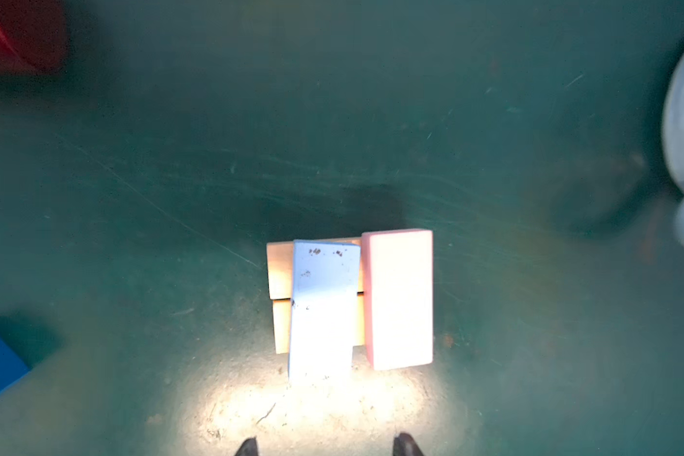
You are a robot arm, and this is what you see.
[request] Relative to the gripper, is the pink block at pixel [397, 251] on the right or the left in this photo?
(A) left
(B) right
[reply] B
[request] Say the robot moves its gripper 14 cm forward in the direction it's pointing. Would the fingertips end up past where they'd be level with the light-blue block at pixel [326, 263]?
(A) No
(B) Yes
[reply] B
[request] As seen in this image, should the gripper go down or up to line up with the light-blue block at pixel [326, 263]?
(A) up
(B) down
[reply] A
